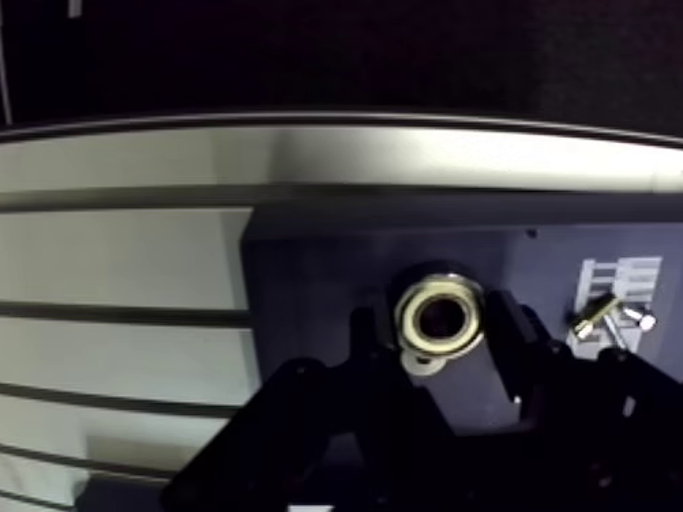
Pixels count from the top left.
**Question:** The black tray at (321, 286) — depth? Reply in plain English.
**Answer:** The camera is 7.2 inches from the black tray at (321, 286).

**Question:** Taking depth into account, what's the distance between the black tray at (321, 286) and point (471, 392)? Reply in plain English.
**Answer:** roughly 3.1 inches

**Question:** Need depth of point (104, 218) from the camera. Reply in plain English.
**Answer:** Point (104, 218) sits about 7.0 inches away.

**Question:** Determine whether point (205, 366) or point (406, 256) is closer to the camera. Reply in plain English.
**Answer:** Point (406, 256) is closest.

